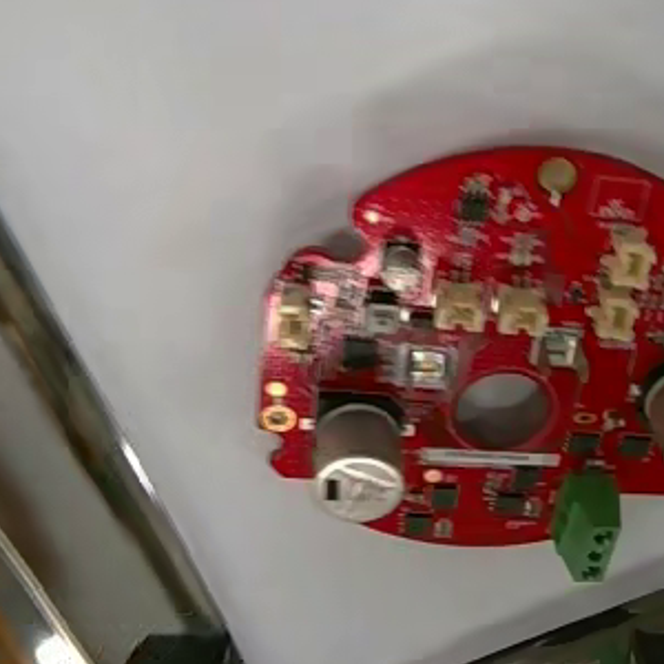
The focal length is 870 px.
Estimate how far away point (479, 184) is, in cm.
14.3
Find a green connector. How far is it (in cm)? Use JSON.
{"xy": [585, 527], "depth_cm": 16.8}
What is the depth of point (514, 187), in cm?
14.4
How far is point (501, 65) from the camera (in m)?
0.151
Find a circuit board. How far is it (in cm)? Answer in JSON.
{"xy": [569, 293], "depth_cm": 15.4}
